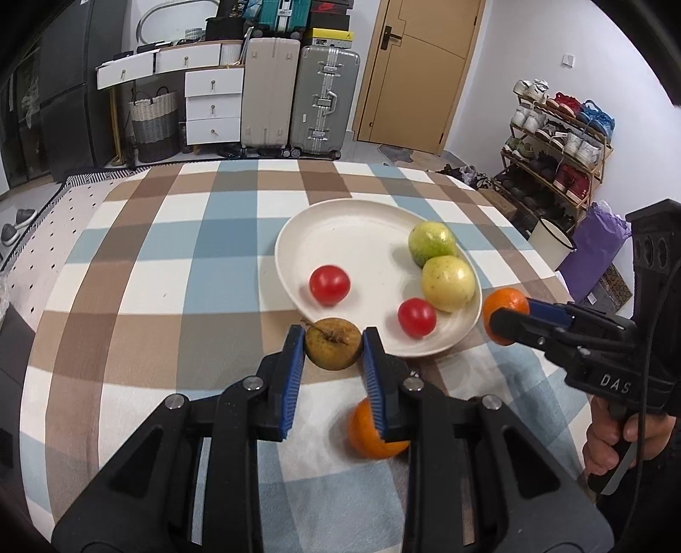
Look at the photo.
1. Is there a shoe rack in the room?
Yes, a rack of shoes stands by the wall.
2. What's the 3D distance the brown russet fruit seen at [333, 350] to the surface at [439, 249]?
236 mm
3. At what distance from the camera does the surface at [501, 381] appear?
Around 234 mm.
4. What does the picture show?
A gripper holds a brown round fruit above a checked tablecloth, near a white plate with other fruit and small red tomato-like items.
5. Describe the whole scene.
A table with a brown, blue and white checked cloth holds a white plate of produce, with orange fruit also in view, and a black gripper holds a brown fruit in front. A second gripper, held by a hand on the right, has an orange fruit at its tips. Behind the table are suitcases, a white desk with drawers, a door and a rack of shoes.
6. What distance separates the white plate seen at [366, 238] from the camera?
Maybe 363 mm.
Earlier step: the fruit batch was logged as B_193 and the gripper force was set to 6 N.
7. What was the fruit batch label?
B_193
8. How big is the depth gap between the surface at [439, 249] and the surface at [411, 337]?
by 45 mm
